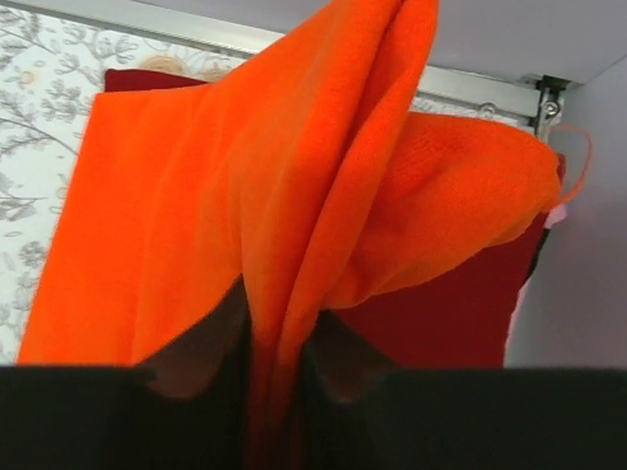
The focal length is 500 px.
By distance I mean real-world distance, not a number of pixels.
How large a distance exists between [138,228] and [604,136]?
0.29 metres

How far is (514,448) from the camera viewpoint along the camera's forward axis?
0.03m

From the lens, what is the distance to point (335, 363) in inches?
3.22

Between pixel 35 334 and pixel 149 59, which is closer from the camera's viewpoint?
pixel 35 334

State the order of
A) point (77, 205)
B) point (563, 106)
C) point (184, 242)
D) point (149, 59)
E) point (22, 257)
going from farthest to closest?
point (563, 106), point (149, 59), point (22, 257), point (77, 205), point (184, 242)

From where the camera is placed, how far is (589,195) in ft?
1.07

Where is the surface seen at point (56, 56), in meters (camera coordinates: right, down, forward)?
(-0.184, -0.128, 0.339)

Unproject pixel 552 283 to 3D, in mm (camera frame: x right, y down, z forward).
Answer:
(158, 32, 345)

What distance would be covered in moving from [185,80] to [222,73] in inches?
3.01

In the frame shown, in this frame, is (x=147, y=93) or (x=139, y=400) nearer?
(x=139, y=400)

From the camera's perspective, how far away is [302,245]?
0.10 m

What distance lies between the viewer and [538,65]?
352mm

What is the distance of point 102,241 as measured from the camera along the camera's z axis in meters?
0.24

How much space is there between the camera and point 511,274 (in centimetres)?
29.1

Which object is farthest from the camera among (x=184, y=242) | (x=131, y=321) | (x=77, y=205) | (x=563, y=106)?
(x=563, y=106)

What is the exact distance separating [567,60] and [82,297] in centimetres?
33.0

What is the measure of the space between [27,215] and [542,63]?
14.41 inches

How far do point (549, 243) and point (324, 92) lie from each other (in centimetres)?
30.7

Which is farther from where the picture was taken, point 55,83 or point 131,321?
point 55,83

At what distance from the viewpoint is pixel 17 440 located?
0.03 m

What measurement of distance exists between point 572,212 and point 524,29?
0.399 feet

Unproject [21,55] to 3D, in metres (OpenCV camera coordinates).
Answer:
(-0.209, -0.129, 0.337)

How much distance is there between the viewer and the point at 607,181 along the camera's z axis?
312 mm
